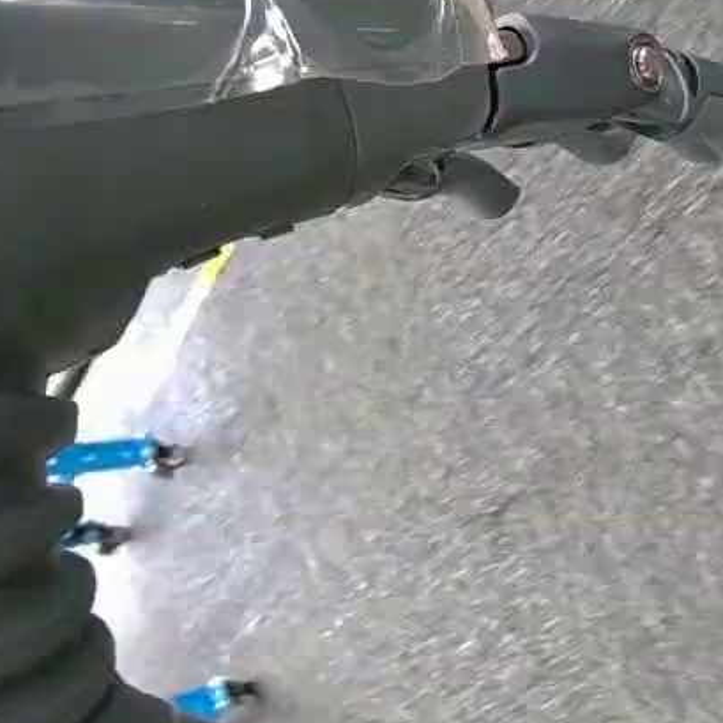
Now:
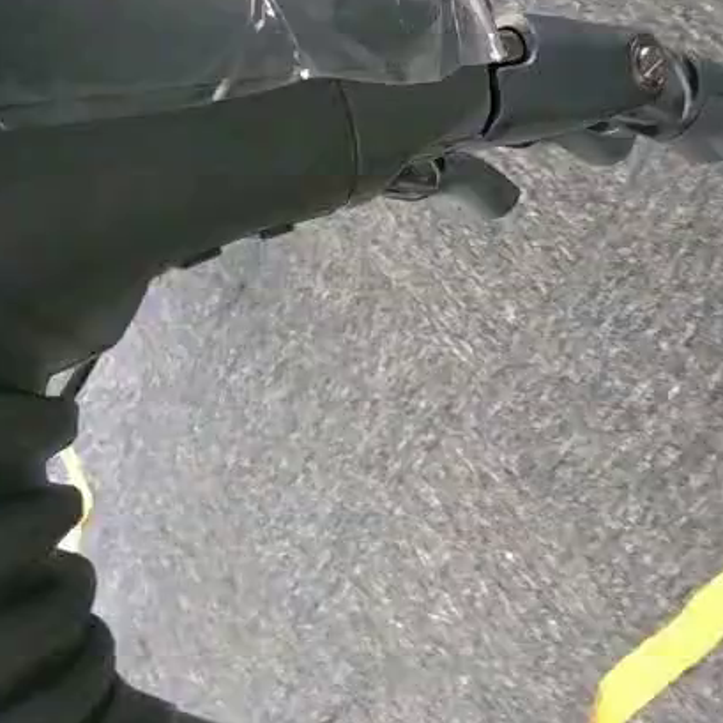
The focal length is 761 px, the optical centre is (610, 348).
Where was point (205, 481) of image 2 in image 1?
[268, 374]
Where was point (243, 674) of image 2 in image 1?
[282, 571]
